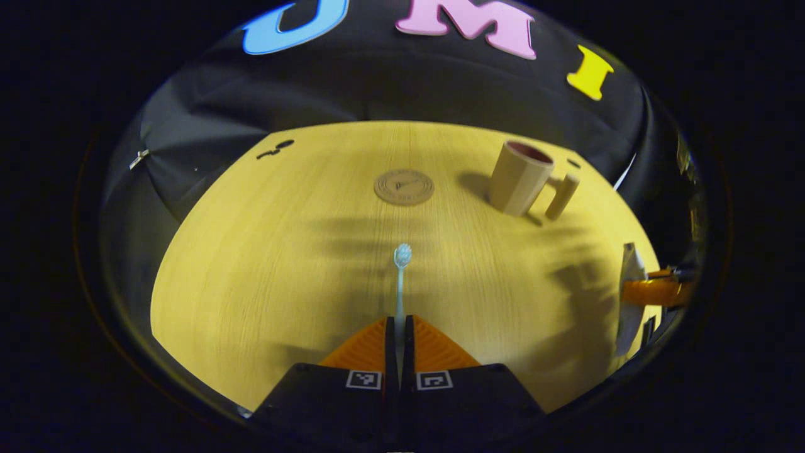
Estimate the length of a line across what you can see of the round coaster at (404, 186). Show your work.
Real size ~ 9.3 cm
Edges: (373, 187), (434, 187)
Size in the image = 434 - 373 = 61 px
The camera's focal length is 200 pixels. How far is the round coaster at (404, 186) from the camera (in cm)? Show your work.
Depth = focal length * real size / size in the image = 200 * 9.3 / 61 = 30.5 cm
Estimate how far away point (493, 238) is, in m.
0.24
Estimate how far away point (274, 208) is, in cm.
26.7
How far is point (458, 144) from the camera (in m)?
0.42
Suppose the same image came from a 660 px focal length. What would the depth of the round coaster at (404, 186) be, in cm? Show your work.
Depth = focal length * real size / size in the image = 660 * 9.3 / 61 = 100.6 cm
